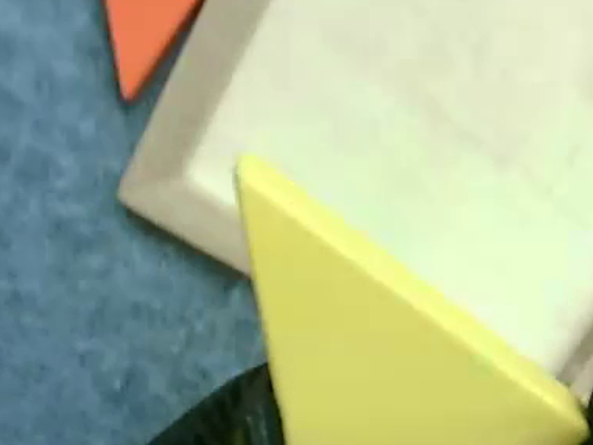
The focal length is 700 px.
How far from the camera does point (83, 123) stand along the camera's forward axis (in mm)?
165

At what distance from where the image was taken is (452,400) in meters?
0.11

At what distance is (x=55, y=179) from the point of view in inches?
6.61

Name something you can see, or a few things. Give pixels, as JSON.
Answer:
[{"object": "yellow triangle", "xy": [383, 388]}]

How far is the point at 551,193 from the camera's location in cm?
15.7

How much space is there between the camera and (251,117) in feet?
0.51

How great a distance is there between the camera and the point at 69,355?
0.18 meters

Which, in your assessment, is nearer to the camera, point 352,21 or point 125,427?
point 352,21

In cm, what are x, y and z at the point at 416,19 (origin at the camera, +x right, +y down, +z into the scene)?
(2.6, -4.3, 15.0)

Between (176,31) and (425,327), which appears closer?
(425,327)

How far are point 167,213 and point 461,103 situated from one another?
70mm

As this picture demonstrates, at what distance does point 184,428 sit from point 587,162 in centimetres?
10.6

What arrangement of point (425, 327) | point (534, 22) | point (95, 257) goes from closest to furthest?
point (425, 327) → point (534, 22) → point (95, 257)

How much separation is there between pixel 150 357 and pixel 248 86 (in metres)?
0.07

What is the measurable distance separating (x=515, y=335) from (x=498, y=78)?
0.06 meters

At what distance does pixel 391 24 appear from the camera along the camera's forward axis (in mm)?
150

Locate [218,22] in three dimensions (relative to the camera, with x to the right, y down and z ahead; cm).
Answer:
(-1.6, -4.1, 14.8)

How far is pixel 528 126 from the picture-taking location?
0.15 meters
